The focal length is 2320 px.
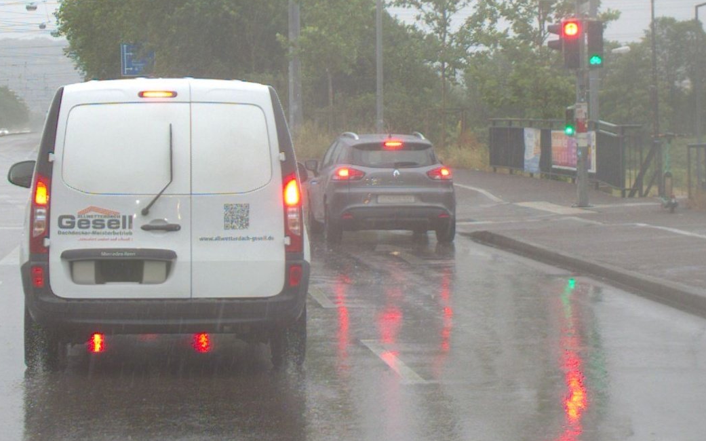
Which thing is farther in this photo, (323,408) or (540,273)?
(540,273)

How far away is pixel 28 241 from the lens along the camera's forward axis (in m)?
13.6

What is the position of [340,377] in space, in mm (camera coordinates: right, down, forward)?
(-79, 919, 13717)

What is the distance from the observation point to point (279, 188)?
540 inches

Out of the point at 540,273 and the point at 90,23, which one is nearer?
the point at 90,23

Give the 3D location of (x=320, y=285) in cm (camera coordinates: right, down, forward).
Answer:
(-19, 38, 1377)

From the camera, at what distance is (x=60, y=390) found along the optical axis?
535 inches

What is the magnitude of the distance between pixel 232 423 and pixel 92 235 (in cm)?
137

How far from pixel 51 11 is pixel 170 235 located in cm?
148

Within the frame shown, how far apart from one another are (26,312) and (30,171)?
82cm

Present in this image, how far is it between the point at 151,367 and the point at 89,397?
41 cm

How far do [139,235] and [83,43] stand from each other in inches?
46.0

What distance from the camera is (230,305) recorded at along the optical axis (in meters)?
13.7

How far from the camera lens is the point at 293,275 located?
13734mm

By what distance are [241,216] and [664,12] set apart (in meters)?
26.9

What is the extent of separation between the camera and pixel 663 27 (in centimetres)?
3954

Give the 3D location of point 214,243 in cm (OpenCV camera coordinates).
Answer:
(-81, 13, 1367)

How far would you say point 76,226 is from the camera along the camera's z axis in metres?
13.6

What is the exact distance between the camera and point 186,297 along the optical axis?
536 inches

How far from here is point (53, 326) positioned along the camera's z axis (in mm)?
13520

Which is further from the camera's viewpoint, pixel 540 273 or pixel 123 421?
pixel 540 273
